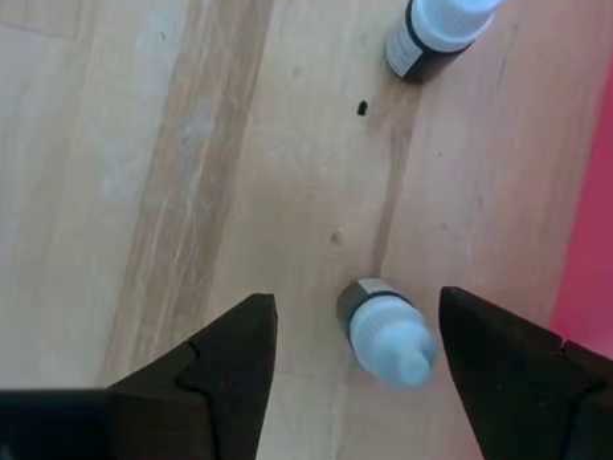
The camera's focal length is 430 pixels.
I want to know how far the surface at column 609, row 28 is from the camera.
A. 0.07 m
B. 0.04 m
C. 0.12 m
C
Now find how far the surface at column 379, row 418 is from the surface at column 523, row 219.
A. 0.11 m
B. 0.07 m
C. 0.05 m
B
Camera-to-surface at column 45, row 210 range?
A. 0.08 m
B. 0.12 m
B
